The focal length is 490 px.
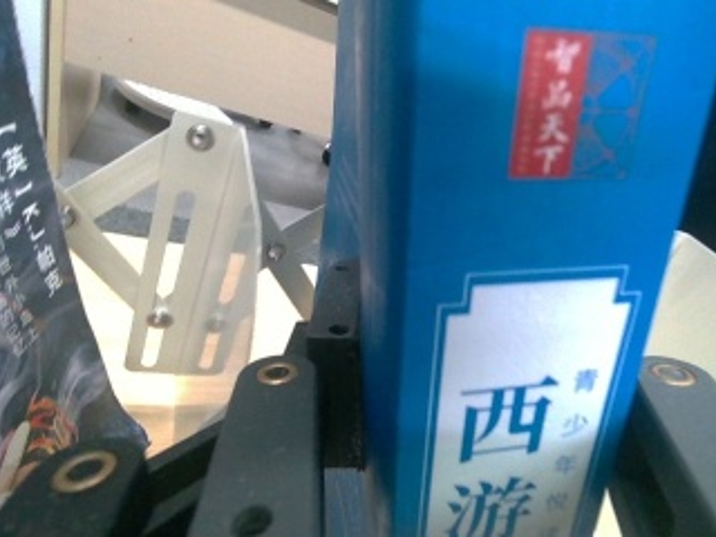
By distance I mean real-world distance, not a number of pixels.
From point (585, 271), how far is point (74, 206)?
0.186m

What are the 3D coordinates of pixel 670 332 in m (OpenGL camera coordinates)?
(0.179, -0.037, -0.265)

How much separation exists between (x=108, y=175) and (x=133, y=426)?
114 millimetres

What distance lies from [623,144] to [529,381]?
1.18 inches

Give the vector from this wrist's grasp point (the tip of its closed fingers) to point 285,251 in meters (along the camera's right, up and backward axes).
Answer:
(-0.049, 0.015, -0.102)

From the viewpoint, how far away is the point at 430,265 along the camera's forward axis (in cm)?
5.3

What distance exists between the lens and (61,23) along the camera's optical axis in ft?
3.806

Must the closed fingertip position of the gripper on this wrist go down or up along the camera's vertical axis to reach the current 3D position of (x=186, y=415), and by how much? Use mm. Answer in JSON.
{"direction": "down", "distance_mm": 67}

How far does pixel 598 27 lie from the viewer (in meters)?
0.045

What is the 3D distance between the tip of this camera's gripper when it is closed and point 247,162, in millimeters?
100

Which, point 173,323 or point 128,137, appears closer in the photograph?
point 173,323

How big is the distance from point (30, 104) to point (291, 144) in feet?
6.853

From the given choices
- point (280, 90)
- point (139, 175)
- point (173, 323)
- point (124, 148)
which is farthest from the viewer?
point (124, 148)

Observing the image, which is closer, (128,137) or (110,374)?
(110,374)

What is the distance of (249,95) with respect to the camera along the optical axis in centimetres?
136.1

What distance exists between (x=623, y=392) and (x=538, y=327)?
17mm

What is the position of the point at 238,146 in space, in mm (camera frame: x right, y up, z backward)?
(-43, 44, -180)

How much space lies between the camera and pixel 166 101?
172.7cm

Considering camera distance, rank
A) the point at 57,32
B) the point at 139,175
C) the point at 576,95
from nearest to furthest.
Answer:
the point at 576,95 → the point at 139,175 → the point at 57,32

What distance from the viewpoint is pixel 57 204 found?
0.551ft

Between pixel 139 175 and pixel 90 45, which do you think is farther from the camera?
pixel 90 45

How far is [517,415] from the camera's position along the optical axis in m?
0.061

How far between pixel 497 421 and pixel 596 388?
0.014 m

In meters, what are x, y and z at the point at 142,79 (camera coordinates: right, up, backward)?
(-0.555, 0.489, -1.290)

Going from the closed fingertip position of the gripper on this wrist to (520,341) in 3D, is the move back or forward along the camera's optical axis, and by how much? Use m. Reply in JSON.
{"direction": "back", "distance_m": 0.055}

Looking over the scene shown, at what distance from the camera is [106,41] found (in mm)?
1216

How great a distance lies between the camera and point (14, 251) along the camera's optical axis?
150 mm
